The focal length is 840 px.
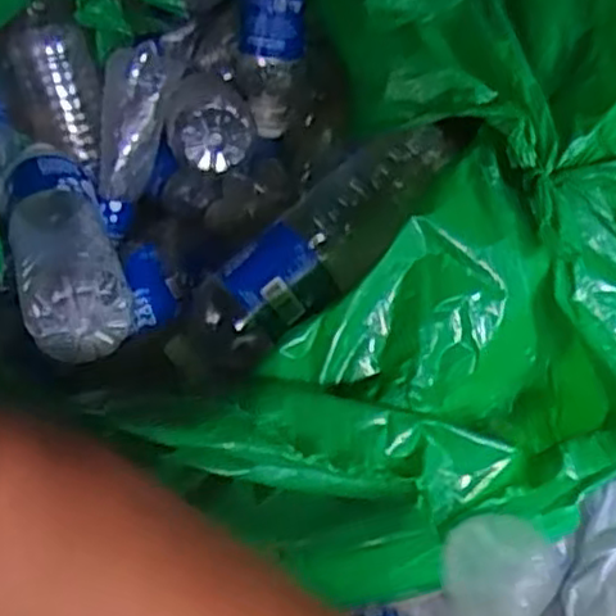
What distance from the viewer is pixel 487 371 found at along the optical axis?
0.46 m

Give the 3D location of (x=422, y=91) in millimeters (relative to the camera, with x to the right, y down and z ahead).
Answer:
(68, -127, 488)

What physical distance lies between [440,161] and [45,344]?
0.818ft

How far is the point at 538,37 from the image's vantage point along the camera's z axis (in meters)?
0.54

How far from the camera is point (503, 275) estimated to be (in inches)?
17.62

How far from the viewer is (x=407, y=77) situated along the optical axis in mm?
495

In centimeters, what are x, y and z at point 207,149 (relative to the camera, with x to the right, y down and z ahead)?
(-6.8, -10.8, 56.9)

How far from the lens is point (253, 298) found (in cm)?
48.0

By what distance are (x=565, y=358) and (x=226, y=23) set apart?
0.39 meters

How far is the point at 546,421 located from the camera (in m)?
0.50

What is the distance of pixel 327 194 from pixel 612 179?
0.17 meters

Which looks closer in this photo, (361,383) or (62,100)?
(361,383)

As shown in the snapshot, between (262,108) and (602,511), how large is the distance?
0.47m

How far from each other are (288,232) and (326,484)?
15.3 centimetres

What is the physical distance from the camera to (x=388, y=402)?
420mm

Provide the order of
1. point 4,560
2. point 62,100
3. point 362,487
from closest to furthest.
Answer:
1. point 4,560
2. point 362,487
3. point 62,100

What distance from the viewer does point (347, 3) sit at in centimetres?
56.4

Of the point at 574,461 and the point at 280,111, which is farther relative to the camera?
the point at 280,111

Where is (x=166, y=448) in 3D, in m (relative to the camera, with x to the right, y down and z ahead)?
(-0.063, 0.062, 0.383)

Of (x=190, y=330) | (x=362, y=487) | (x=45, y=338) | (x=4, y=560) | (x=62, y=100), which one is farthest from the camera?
(x=62, y=100)

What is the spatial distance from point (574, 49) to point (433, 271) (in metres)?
0.20

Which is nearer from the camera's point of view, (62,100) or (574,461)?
(574,461)

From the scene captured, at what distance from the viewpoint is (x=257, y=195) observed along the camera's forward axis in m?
0.62
